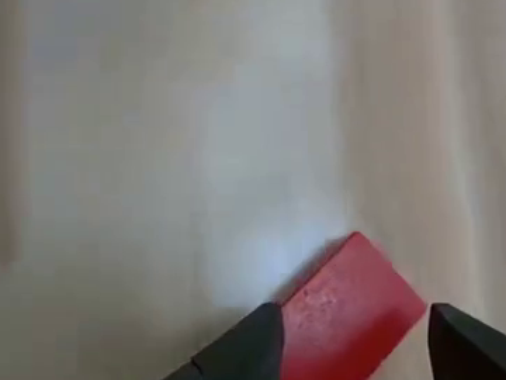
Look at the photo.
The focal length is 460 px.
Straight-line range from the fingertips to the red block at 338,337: 1.2 cm.
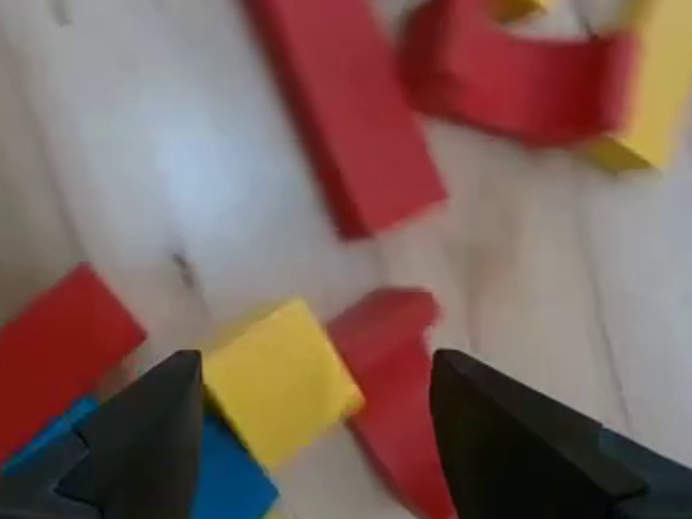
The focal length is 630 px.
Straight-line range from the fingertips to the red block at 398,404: 7.5 cm.
